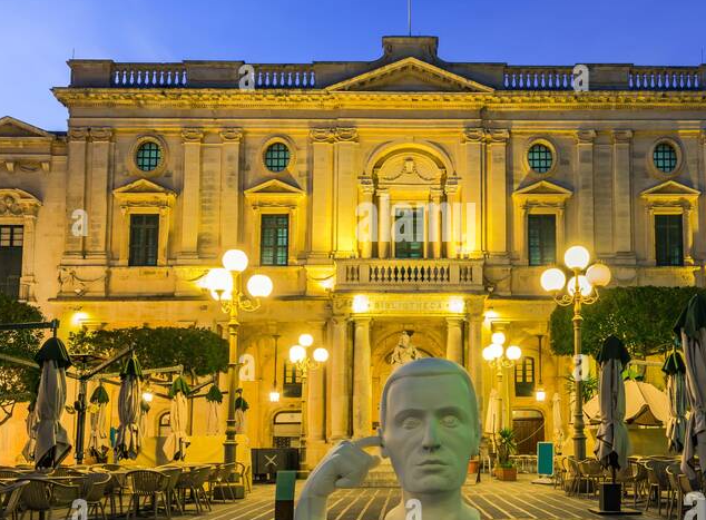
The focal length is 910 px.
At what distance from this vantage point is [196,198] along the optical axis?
131ft

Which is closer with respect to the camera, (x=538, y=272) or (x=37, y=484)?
(x=37, y=484)

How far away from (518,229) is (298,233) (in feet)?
31.3

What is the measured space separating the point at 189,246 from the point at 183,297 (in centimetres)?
231

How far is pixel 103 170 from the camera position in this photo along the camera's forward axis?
40.5 meters

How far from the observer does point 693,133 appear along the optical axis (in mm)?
39257

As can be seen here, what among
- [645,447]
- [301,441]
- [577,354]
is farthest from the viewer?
[301,441]

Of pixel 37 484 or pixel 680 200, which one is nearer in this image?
pixel 37 484

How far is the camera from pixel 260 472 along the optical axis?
2481cm

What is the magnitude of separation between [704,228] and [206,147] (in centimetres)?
2192

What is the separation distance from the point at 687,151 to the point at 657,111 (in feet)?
7.24

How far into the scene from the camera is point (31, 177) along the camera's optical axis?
139 ft

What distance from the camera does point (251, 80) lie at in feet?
134

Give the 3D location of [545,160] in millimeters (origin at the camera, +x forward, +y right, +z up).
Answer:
(39840, 8489, 4370)

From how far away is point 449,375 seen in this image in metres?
9.04

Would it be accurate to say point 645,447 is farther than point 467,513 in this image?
Yes

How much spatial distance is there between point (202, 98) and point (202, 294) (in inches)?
340

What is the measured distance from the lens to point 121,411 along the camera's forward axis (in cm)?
1845

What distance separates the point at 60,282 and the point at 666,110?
27257mm

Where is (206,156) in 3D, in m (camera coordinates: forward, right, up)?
(40.40, -6.33, 4.50)

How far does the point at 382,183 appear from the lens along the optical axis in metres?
40.0

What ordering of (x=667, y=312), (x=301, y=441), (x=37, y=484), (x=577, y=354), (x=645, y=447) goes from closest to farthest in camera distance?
(x=37, y=484) < (x=577, y=354) < (x=645, y=447) < (x=667, y=312) < (x=301, y=441)

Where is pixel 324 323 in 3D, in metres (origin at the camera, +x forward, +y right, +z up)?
(38.48, -1.16, -2.67)
